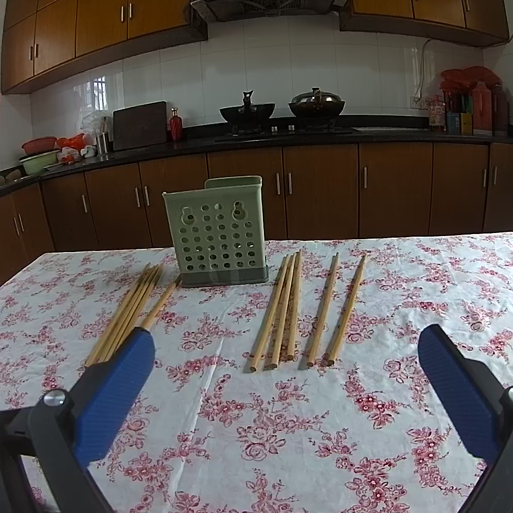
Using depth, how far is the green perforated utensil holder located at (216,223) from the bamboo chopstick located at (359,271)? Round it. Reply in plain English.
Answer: 21 centimeters
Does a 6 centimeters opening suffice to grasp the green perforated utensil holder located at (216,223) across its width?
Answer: no
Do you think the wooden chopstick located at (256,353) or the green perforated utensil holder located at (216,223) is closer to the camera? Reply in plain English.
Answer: the wooden chopstick
